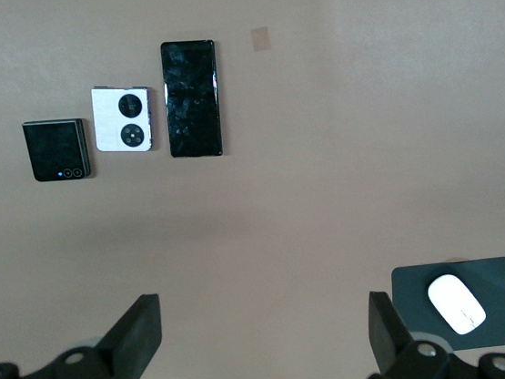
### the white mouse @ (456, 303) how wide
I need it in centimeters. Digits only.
5.7

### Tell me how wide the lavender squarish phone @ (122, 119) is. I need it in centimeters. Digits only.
7.6

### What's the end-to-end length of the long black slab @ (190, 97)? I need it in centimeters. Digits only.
15.6

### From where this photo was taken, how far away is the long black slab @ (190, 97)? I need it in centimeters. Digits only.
48.3

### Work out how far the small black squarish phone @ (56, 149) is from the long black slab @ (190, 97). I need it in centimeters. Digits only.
19.9

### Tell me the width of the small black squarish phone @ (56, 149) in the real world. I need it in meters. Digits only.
0.077

